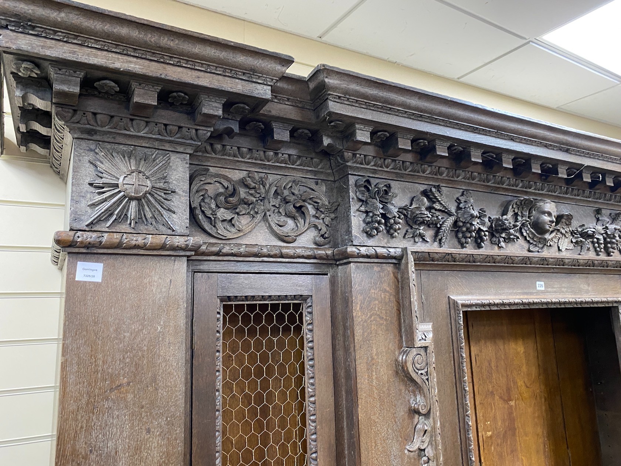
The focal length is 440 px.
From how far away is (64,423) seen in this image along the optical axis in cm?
94

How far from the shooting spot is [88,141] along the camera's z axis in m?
1.07

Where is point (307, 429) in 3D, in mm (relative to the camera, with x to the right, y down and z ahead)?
(-8, 572, 1277)

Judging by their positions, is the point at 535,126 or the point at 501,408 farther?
the point at 501,408

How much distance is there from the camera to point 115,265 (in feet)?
3.41

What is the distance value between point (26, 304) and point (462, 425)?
143 centimetres

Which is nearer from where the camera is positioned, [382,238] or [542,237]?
[382,238]

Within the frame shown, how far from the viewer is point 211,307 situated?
1201 millimetres

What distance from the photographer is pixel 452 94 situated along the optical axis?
209 cm

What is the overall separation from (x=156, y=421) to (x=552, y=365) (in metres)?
1.85

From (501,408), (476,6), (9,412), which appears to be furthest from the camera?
(501,408)

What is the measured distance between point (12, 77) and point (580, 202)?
7.12ft

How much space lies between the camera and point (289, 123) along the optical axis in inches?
50.8

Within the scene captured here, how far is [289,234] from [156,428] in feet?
2.04

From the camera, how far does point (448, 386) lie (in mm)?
1460

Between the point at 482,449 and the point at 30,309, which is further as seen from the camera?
the point at 482,449

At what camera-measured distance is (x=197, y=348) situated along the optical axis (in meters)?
1.16

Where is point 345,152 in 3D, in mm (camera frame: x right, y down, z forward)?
(108, -251, 1367)

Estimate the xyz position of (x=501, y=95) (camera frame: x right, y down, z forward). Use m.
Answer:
(0.98, -0.70, 2.25)

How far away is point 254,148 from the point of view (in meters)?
1.31

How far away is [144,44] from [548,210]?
1.62 meters

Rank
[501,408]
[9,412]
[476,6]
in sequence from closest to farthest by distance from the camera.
[9,412] → [476,6] → [501,408]

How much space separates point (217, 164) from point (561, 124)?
82.1 inches
